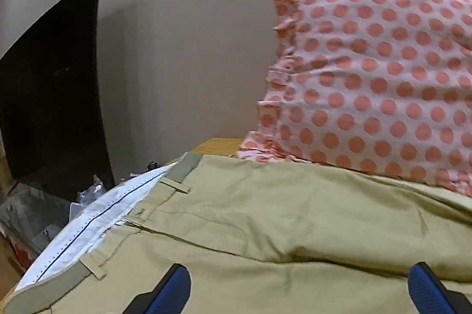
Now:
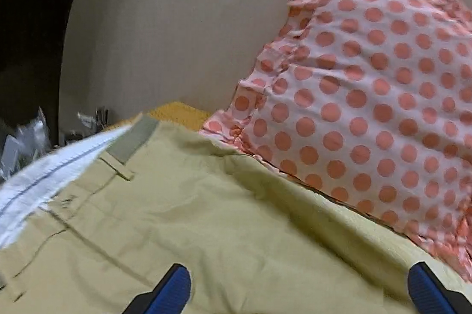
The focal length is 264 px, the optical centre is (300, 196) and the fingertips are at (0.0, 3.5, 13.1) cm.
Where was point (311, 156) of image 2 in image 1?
[332, 141]
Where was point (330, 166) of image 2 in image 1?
[350, 144]
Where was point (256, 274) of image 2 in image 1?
[295, 225]
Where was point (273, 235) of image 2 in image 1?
[308, 200]
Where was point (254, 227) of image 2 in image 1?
[290, 199]
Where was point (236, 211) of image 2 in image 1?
[274, 193]
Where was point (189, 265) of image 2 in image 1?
[240, 229]
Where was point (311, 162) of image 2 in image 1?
[334, 145]
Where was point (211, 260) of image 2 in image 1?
[258, 222]
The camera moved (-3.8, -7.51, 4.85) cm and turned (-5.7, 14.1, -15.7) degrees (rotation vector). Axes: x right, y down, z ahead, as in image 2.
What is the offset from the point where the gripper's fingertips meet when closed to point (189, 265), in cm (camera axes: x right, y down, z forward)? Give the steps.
Match in image 1: (240, 229)
Lens distortion: significant, but it mostly cancels in the depth
Without the rotation = (240, 229) rotated by (5.7, -14.1, 15.7) degrees = (163, 176)
Shift in y = 176 - 265 = -89 px
Pixels from centre = 176 - 196 = -20 px
Depth = (focal length * move down - pixels from centre * move ahead) / shift = (264 * (-7.51) - (-20) * 4.85) / (-89) = (-1982.64 - (-97)) / (-89) = -1885.64 / (-89) = 21.2 cm
Right of the camera ~ -9.7 cm
Down from the camera ~ 6.0 cm
Offset = (right, down, depth) - fingertips = (-9.7, 6.0, 21.2) - (0.0, 3.5, 13.1) = (-9.7, 2.5, 8.1) cm
Would closing now pinch that exact spot? no
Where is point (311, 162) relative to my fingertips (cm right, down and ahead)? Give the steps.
Match in image 1: (334, 145)
Lens distortion: small
Without the rotation = (334, 145) rotated by (5.7, -14.1, 15.7) degrees = (286, 120)
Shift in y = 120 - 162 = -42 px
Pixels from centre = 120 - 196 = -76 px
Depth = (focal length * move down - pixels from centre * move ahead) / shift = (264 * (-7.51) - (-76) * 4.85) / (-42) = (-1982.64 - (-368.6)) / (-42) = -1614.04 / (-42) = 38.4 cm
Right of the camera = (x - centre x) * depth / focal length = (311 - 300) * 38.4 / 264 = 1.6 cm
Down from the camera = (y - centre y) * depth / focal length = (162 - 196) * 38.4 / 264 = -4.9 cm
Offset = (right, down, depth) - fingertips = (1.6, -4.9, 38.4) - (0.0, 3.5, 13.1) = (1.6, -8.4, 25.3) cm
Would closing now pinch that exact spot? no
